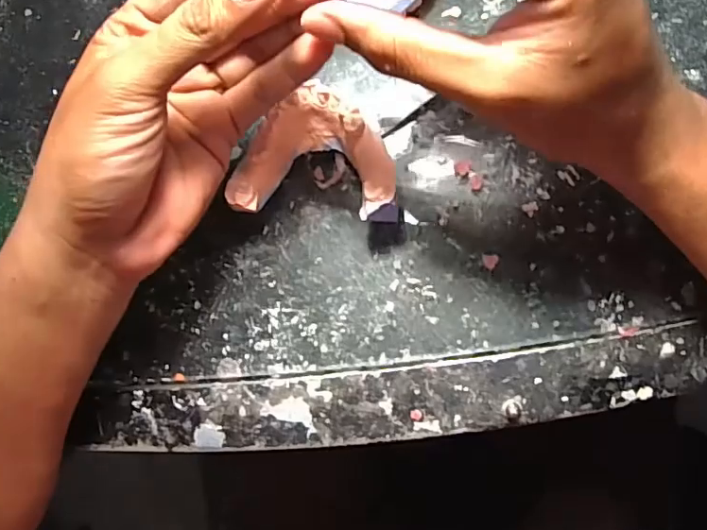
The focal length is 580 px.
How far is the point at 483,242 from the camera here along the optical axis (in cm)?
25.5

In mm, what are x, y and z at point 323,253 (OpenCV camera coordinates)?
(-14, -5, 267)

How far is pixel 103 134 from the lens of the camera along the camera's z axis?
179 millimetres

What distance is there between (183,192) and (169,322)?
81 mm

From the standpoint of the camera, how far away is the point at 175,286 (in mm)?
275

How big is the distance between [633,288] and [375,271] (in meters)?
0.12

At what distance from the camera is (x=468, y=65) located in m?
0.16

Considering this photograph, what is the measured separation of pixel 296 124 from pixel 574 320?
0.15 m

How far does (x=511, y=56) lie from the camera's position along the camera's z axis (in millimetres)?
161

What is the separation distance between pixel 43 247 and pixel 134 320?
93 millimetres

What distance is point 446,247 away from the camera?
258 mm

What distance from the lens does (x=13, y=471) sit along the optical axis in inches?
8.80

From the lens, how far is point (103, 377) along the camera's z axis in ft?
0.91

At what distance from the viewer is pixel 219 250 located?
27.7cm

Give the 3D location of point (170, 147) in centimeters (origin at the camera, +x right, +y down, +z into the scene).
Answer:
(-7.2, -4.5, 21.7)

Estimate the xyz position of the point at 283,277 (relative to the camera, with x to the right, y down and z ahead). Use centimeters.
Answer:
(-3.2, 0.6, 26.8)
